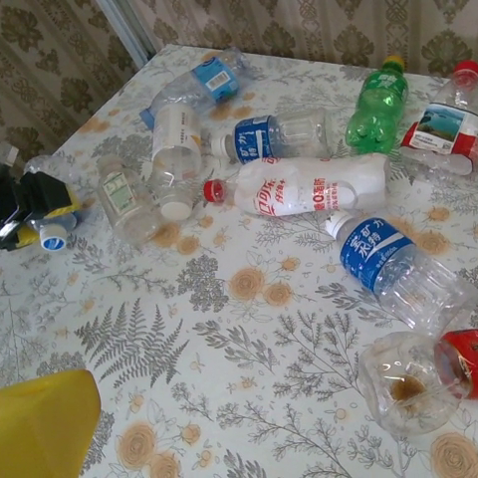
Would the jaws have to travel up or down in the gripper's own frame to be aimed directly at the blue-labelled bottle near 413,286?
Move down.
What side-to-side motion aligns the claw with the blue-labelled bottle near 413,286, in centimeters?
From here, 11 cm to the right.
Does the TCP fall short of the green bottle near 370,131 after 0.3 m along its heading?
Yes.
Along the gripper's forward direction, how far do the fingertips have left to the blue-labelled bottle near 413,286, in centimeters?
The blue-labelled bottle near 413,286: 21 cm.
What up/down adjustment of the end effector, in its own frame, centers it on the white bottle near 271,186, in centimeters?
The TCP, moving up or down in the gripper frame to center on the white bottle near 271,186, needs to go 7 cm down.
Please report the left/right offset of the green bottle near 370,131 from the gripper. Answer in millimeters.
Should be 102 mm to the right.
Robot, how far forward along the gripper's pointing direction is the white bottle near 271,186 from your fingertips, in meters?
The white bottle near 271,186 is 0.38 m ahead.
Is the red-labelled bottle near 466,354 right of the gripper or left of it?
For the red-labelled bottle near 466,354, it's right.
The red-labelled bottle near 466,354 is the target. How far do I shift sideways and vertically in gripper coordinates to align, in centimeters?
The gripper should go 14 cm to the right and 13 cm down.
